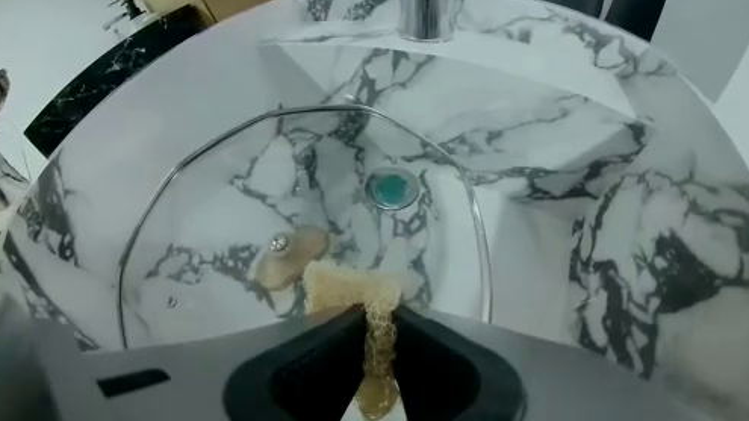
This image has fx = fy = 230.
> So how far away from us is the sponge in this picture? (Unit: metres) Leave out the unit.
0.11
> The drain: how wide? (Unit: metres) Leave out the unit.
0.06
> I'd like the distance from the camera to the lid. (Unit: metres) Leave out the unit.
0.24
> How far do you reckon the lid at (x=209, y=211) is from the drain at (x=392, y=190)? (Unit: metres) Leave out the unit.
0.22
